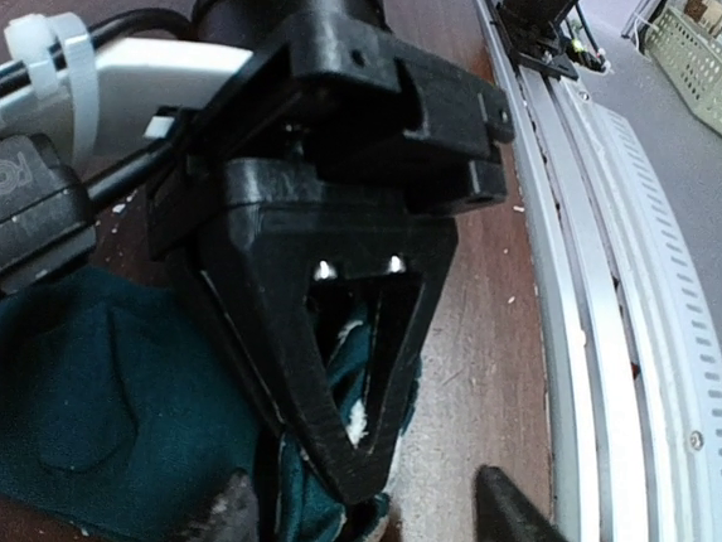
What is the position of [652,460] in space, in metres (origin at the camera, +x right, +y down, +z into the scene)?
(0.128, 0.084, 0.144)

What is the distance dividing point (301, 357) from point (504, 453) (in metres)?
0.096

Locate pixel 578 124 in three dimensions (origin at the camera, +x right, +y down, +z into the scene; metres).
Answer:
(0.163, -0.110, 0.275)

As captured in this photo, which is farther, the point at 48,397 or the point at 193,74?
the point at 48,397

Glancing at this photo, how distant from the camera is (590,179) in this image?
241 mm

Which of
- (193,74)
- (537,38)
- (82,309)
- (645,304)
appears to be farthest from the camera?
(537,38)

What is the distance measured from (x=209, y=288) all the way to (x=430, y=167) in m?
0.058

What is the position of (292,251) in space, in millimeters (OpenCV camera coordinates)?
(-13, -4, 78)

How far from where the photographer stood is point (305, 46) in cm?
5.8

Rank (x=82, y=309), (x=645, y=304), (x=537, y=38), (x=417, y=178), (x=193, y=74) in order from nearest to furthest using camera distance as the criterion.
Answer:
(x=193, y=74) < (x=417, y=178) < (x=82, y=309) < (x=645, y=304) < (x=537, y=38)

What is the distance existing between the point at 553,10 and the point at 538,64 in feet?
0.256

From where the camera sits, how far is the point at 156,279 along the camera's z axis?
0.466 feet

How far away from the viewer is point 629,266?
0.205 meters

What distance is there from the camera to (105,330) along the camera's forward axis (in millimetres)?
114

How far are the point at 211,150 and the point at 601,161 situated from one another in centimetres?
26.2

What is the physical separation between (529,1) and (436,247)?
1.167 ft

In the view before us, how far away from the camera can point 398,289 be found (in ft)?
0.354

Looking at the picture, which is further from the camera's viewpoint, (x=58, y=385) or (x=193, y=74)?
(x=58, y=385)

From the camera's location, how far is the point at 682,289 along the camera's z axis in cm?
20.6

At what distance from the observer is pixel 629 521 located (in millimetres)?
127

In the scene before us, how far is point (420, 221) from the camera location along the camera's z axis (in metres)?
0.101

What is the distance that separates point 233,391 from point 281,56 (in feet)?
0.300

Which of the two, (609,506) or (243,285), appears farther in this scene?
(609,506)
